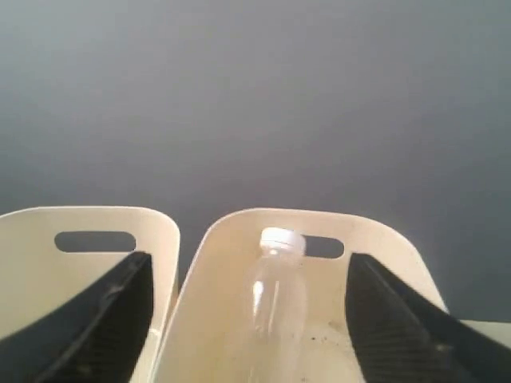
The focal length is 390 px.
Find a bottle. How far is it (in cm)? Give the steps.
Location: (275, 298)
Opposite edges: (253, 304), (306, 306)
Span in pixels = √((306 - 253)² + (306 - 304)²) = 53 px
Real span ≈ 5.4 cm
Depth = focal length · real span / span in pixels = 390 · 5.4 / 53 = 39.7 cm
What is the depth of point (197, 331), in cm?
30.8
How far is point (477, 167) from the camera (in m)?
0.655
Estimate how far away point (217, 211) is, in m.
0.714
